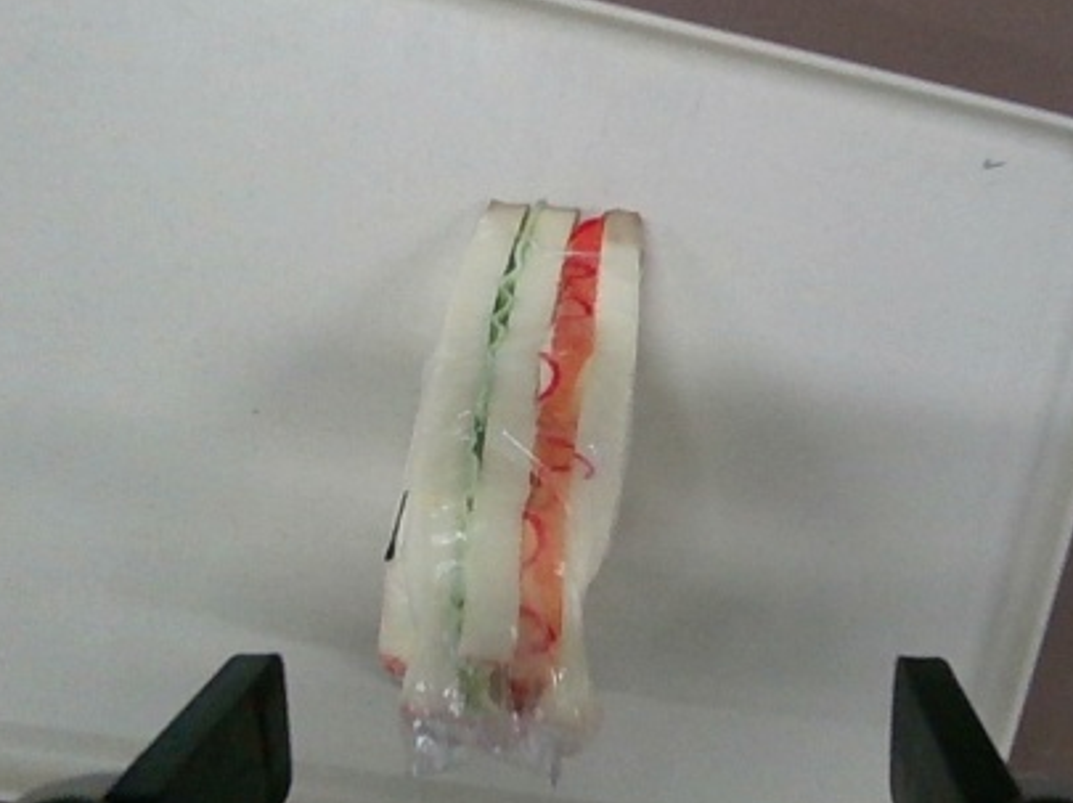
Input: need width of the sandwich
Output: 50 mm
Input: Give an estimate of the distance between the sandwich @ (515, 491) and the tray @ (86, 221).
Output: 151 mm
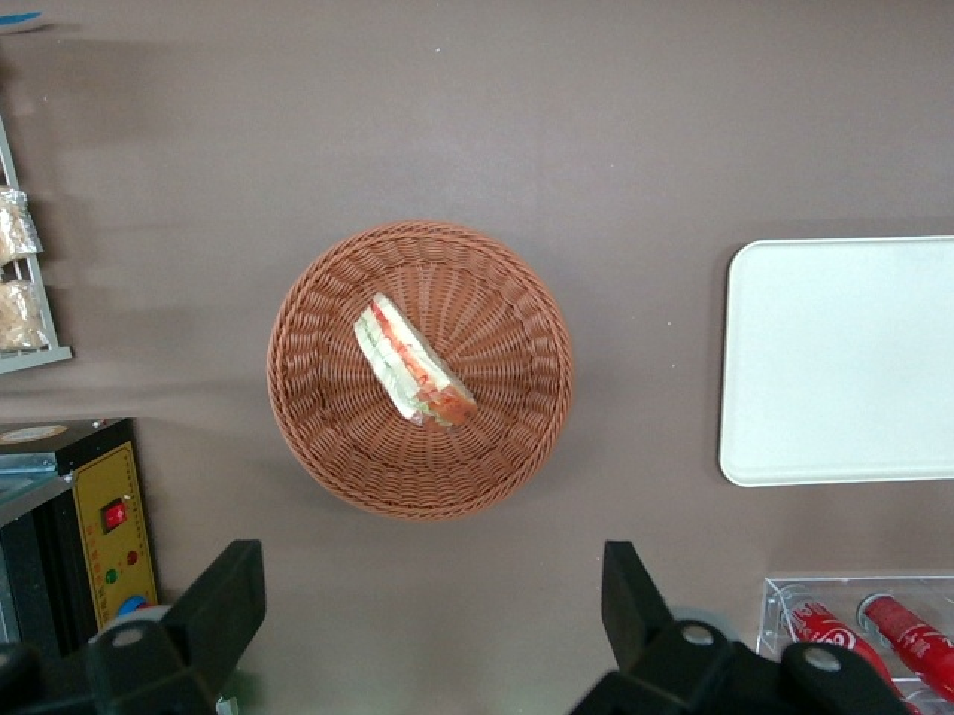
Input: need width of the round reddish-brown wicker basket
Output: 290 mm
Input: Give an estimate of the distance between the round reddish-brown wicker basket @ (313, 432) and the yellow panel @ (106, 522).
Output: 209 mm
